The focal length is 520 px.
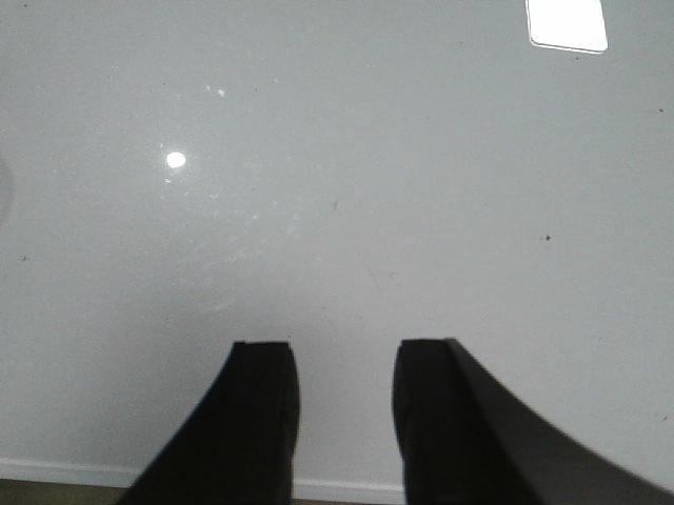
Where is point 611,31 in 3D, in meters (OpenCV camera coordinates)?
(0.241, -0.182, 0.453)

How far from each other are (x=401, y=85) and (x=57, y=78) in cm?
25.7

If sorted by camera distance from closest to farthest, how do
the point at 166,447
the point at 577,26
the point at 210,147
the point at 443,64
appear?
the point at 166,447
the point at 210,147
the point at 443,64
the point at 577,26

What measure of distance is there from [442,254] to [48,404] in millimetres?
257

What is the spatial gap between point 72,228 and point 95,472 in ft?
0.491

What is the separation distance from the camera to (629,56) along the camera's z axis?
0.443m

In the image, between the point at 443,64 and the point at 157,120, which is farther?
the point at 443,64

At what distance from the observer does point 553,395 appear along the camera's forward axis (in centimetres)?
32.5

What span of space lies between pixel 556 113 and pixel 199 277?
0.301 meters

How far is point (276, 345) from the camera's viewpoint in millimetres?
105

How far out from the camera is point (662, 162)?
1.322ft

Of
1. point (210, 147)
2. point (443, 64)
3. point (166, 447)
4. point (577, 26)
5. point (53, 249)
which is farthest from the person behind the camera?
point (577, 26)

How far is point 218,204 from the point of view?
354 millimetres

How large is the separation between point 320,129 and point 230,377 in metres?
0.311

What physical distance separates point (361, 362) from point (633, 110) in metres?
0.303

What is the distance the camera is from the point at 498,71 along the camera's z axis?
1.392 feet

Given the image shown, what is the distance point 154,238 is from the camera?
34.1 centimetres

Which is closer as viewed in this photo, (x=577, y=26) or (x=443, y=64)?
(x=443, y=64)

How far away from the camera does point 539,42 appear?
441 mm

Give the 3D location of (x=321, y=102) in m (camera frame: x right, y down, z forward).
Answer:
(-0.009, -0.105, 0.396)

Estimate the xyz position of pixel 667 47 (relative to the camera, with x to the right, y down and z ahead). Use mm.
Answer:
(289, -167, 452)

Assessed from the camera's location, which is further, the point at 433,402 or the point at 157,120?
the point at 157,120

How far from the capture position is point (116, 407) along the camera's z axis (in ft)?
0.981
